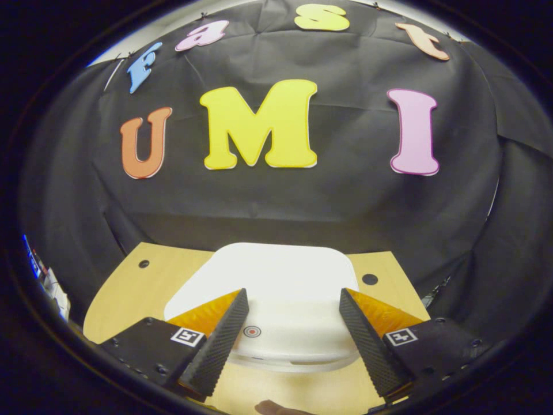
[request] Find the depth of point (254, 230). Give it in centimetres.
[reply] about 61.7 centimetres
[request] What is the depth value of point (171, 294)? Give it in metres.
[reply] about 0.476 metres
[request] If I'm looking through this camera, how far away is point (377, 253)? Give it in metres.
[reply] about 0.609 metres
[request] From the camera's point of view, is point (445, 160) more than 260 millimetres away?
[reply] yes
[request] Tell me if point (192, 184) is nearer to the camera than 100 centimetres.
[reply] yes
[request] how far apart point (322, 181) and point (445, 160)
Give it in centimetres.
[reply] about 42.2 centimetres
